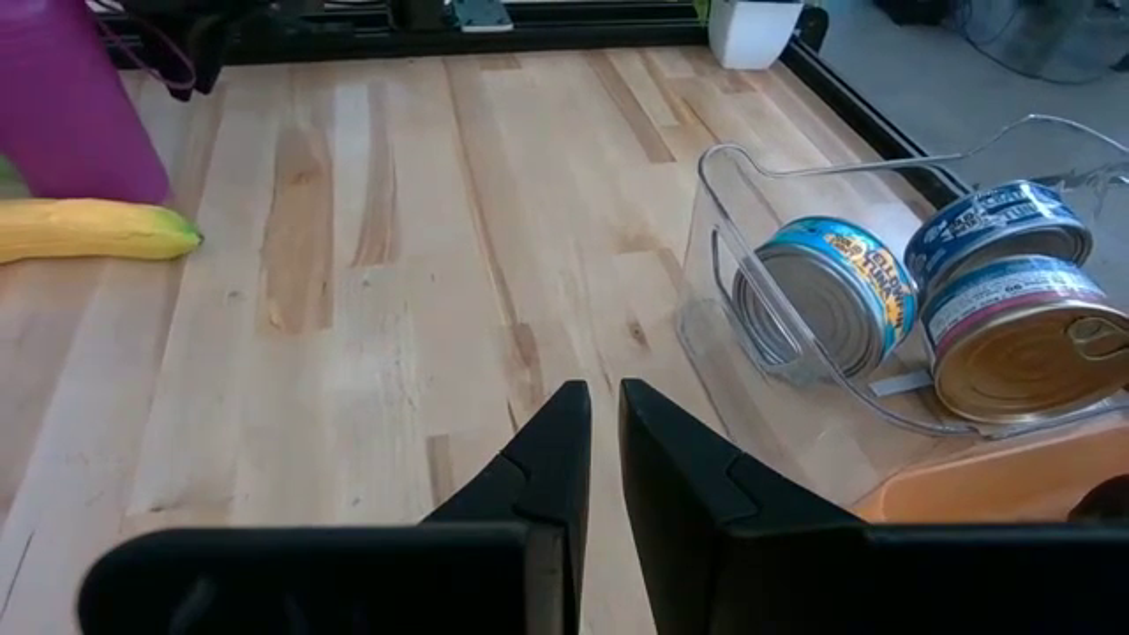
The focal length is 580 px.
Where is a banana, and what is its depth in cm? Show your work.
Location: (64, 228)
Opposite edges: (101, 200), (101, 254)
Apparent size = 254 - 200 = 54 px
Real size ≈ 3.2 cm
Depth = focal length × real size / apparent size = 580 × 3.2 / 54 = 34.4 cm
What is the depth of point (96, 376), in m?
0.292
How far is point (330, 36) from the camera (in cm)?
52.0
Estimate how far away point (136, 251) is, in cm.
34.0
